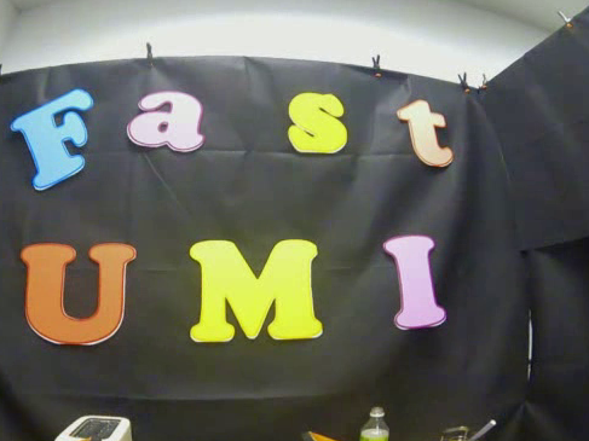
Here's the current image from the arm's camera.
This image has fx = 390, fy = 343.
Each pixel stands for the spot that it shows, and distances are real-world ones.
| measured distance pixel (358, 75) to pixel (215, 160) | 59cm |
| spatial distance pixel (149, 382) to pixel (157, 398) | 5cm |
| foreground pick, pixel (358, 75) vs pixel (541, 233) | pixel (541, 233) |
